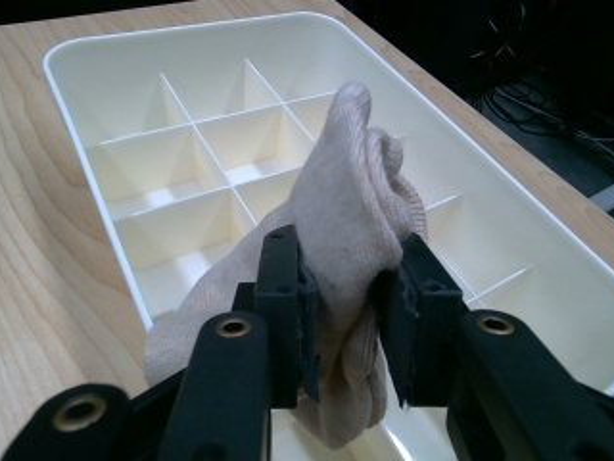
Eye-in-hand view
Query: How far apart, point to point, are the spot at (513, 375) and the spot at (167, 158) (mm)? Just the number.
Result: 241
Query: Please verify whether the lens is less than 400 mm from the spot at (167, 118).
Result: Yes.
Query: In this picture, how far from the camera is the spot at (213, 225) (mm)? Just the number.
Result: 240
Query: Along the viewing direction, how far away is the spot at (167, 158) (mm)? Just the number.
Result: 259
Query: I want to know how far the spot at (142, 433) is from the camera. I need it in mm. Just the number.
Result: 60
